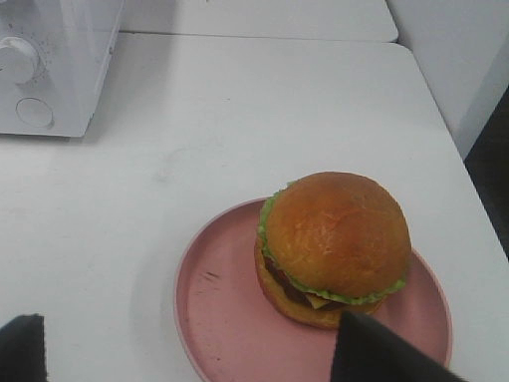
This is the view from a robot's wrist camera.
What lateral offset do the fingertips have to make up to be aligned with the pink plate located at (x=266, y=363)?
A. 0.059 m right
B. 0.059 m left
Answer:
A
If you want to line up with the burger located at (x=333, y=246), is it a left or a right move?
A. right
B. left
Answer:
A
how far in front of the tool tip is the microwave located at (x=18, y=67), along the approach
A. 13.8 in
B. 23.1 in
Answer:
A
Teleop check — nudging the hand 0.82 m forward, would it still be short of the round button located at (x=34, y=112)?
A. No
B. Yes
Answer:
A
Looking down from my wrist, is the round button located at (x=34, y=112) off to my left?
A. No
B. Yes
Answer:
B
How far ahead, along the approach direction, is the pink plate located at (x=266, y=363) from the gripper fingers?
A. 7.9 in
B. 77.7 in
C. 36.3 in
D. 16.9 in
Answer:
A
